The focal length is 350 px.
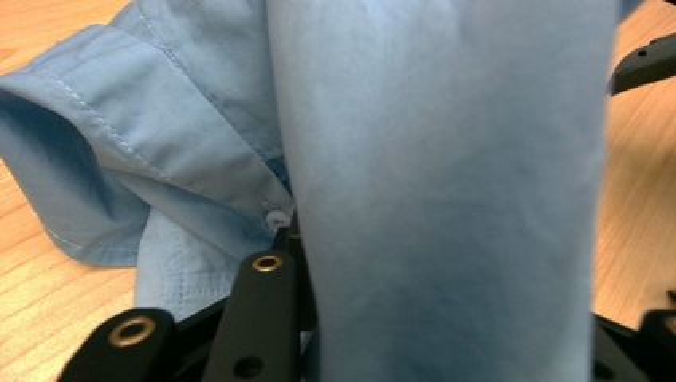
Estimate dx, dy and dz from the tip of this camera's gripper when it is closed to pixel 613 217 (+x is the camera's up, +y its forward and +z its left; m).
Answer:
(-0.005, 0.050, -0.121)

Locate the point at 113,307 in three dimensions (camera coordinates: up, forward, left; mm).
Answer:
(-38, 110, 72)

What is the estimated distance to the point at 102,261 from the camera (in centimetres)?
10.7

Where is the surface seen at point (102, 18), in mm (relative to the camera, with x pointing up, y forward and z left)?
(99, 196, 134)

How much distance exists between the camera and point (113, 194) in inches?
4.02

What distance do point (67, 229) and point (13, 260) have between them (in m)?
0.04

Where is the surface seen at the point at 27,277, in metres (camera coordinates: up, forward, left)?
(-0.028, 0.113, 0.102)

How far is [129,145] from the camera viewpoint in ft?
0.27

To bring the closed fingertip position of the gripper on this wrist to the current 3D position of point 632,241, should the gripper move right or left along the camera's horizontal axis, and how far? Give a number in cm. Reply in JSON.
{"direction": "right", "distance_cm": 12.5}

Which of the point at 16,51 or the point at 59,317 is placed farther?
the point at 16,51

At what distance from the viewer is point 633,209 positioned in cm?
16.9

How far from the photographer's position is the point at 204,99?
8.6cm

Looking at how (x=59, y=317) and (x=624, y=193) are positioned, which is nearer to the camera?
(x=59, y=317)

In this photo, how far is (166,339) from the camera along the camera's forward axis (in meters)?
0.06

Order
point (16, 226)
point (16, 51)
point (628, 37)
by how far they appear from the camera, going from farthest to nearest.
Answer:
point (628, 37) → point (16, 51) → point (16, 226)

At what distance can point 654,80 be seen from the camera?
15.2 cm

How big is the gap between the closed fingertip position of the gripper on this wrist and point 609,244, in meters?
0.12

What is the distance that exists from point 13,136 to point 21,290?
57mm

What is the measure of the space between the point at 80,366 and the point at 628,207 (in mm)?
217

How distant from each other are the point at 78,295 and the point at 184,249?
43mm

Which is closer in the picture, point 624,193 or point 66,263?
point 66,263

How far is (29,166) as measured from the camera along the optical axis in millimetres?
88

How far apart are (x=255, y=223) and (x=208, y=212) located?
14mm

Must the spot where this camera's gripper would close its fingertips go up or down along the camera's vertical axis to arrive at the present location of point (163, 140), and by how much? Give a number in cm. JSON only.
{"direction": "up", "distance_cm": 2.0}

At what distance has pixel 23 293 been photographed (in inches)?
4.33

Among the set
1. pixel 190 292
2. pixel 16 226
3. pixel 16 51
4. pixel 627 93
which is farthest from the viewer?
pixel 627 93
